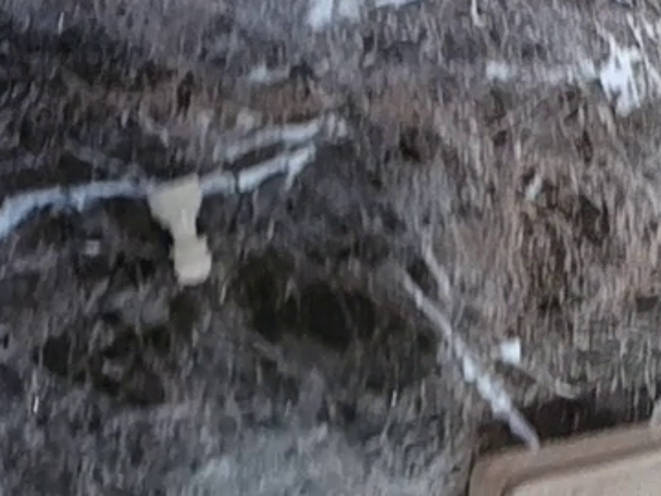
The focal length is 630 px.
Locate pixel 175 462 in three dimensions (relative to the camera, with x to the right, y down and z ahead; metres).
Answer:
(-0.046, 0.065, 0.179)

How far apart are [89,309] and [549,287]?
0.494 ft

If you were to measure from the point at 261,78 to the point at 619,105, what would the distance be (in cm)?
13.4

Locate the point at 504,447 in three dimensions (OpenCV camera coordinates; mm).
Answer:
(61, 68, 206)

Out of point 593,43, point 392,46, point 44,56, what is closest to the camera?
point 44,56

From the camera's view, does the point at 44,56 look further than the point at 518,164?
No

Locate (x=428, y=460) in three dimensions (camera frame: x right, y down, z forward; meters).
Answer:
(0.034, 0.069, 0.199)

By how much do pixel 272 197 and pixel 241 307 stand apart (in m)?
0.034

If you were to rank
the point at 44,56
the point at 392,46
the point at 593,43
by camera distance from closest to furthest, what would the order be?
the point at 44,56, the point at 392,46, the point at 593,43

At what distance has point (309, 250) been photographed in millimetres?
189

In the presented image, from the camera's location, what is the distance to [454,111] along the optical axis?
200mm

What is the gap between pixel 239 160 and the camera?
18.3 centimetres

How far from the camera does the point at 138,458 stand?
176 mm

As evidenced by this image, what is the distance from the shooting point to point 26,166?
0.550 feet

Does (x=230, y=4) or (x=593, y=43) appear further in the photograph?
(x=593, y=43)

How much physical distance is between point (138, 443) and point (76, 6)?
0.135m

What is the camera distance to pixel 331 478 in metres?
0.191

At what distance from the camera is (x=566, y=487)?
0.185m

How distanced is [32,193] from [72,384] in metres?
0.058

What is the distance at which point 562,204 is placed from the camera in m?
0.211

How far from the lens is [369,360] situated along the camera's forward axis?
0.635 feet

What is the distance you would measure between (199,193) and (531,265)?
0.112 meters
